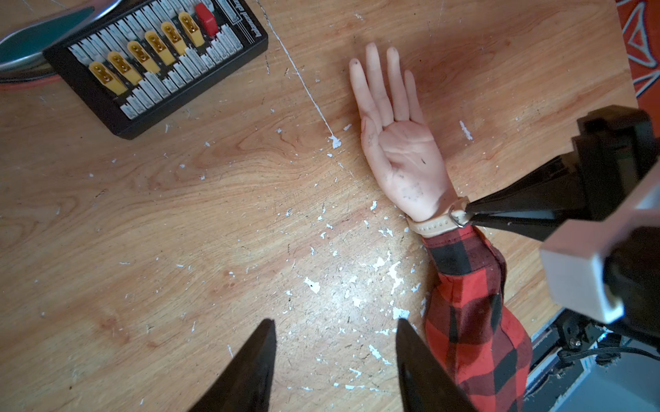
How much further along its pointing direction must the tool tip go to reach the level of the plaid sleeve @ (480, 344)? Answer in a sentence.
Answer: The forward offset of the plaid sleeve @ (480, 344) from the gripper's fingertips along the gripper's axis is 79 mm.
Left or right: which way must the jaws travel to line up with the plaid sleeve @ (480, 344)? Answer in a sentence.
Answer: Horizontally, the plaid sleeve @ (480, 344) is offset from the gripper to the right.
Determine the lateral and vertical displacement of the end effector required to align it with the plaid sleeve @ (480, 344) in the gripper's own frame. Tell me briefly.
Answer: Shift 143 mm to the right and 133 mm down.
